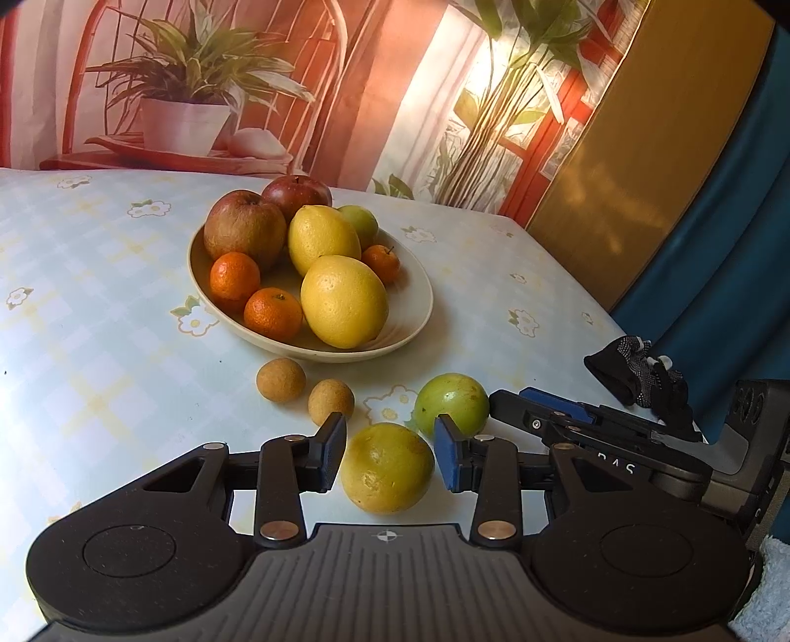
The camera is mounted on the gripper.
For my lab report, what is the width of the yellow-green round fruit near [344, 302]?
around 53 millimetres
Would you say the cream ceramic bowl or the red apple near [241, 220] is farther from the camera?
the cream ceramic bowl
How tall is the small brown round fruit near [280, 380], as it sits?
around 23 millimetres
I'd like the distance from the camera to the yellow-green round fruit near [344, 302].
around 217 millimetres
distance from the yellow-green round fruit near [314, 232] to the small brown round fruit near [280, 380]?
around 112 millimetres
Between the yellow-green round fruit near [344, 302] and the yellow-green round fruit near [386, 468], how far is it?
around 102 millimetres
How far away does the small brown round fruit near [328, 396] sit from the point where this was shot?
around 197 millimetres
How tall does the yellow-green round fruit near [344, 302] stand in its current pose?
around 60 millimetres
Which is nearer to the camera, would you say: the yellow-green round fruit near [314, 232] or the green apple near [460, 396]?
the green apple
